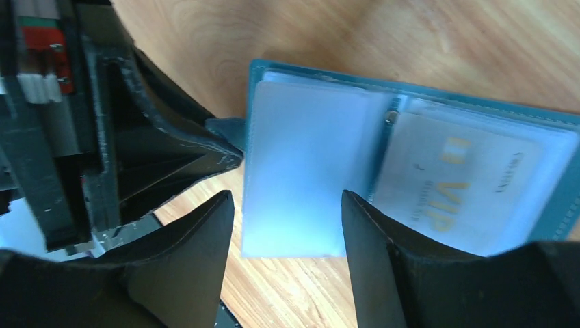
The card holder near <423, 147> left of the hand? Write 1 for yes and 0 for no.
0

Toward which side of the photo does the white VIP credit card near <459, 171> have to be moved to sit in line with the gripper?
left

